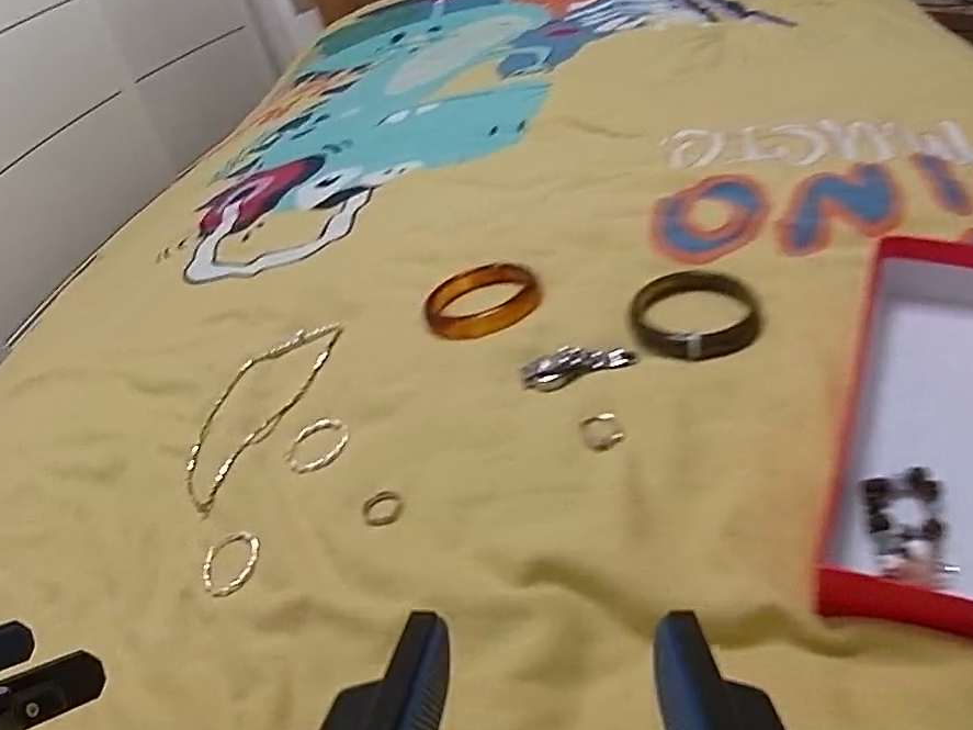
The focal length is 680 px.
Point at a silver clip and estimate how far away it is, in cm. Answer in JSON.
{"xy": [564, 365], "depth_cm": 36.4}
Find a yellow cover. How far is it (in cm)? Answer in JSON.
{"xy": [740, 102], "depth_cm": 60.5}
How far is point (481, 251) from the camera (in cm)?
47.5
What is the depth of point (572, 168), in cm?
54.6
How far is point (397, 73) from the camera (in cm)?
106.9
